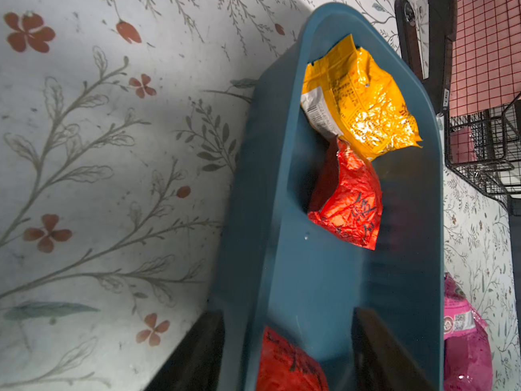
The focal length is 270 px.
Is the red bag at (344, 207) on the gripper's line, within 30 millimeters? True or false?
false

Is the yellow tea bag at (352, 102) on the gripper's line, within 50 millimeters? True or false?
false

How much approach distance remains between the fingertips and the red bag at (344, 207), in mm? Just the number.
87

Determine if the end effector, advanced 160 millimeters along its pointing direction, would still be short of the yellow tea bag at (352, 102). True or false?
false

